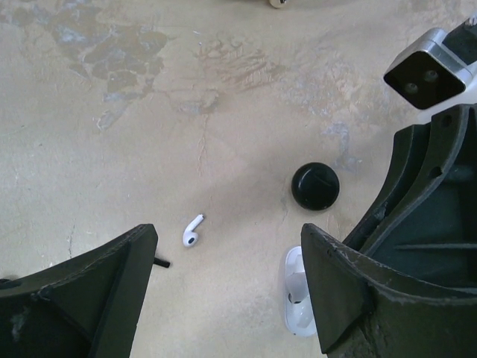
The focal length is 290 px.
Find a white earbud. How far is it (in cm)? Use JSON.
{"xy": [189, 238], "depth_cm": 26.4}
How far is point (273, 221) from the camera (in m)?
0.294
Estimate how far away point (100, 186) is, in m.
0.267
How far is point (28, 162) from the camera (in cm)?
25.8
